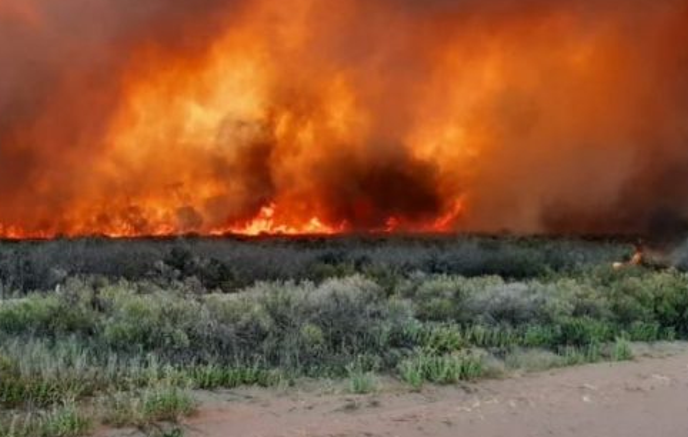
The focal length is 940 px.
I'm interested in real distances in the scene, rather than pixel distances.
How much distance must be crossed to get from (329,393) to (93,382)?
2.64 m

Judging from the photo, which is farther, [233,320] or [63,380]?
[233,320]

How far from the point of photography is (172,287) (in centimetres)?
2053

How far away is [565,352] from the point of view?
14.0 metres

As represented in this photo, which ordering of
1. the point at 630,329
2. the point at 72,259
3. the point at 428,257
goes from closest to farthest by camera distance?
the point at 630,329
the point at 72,259
the point at 428,257

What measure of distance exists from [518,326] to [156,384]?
717cm

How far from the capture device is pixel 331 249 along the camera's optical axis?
35886mm

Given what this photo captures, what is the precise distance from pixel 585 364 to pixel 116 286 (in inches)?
393

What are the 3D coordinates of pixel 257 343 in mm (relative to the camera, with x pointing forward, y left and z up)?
(13146, 1199, -1739)

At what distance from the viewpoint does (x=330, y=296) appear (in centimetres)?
1525

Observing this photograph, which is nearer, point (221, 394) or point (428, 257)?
point (221, 394)

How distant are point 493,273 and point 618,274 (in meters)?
6.31

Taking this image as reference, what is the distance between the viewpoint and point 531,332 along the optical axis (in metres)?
14.8

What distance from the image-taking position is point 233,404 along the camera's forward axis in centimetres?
1032

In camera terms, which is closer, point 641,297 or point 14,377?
point 14,377

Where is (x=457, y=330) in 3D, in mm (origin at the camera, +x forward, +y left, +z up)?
(14297, -1731, -1710)

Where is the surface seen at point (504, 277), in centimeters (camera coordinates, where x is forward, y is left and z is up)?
(2915, -500, -185)

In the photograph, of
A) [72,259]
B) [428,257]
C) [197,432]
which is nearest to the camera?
[197,432]

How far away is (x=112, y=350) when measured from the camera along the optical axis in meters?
12.6

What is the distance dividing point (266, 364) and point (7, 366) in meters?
3.25

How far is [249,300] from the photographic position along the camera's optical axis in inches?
604

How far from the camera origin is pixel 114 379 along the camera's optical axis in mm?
10777

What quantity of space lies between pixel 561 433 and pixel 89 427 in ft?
15.8
